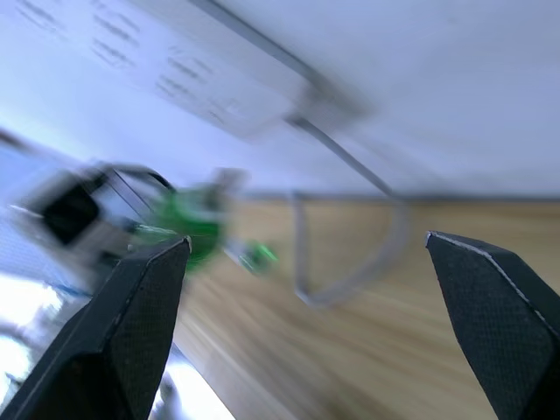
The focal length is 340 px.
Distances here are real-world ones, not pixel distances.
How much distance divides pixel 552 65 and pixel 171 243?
6.75 inches

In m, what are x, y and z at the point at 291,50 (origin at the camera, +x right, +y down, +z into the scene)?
(0.007, -0.095, 0.201)

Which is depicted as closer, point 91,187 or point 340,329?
point 91,187

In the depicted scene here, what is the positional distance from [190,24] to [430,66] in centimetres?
12.7

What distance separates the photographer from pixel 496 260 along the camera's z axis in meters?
0.075

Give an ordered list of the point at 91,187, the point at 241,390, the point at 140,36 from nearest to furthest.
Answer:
1. the point at 140,36
2. the point at 91,187
3. the point at 241,390

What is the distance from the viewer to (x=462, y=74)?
0.169 m

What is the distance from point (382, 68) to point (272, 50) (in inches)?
2.45

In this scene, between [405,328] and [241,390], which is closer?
[405,328]

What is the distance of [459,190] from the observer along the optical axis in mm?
289

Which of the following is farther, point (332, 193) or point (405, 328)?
point (332, 193)

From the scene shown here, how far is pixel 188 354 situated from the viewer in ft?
1.886

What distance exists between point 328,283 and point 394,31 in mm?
273

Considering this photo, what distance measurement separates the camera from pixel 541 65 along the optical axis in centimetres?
14.7

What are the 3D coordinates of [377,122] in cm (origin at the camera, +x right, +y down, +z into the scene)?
(6.8, -6.2, 23.8)

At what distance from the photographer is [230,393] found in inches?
17.33

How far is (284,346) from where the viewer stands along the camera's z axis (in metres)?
0.391

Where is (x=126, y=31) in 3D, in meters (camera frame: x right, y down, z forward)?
(-0.089, -0.104, 0.195)

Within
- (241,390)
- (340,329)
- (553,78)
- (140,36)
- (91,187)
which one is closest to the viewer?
(553,78)

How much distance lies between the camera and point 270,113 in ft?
0.779

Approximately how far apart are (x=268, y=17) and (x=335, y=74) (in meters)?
0.052

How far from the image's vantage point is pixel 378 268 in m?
0.332
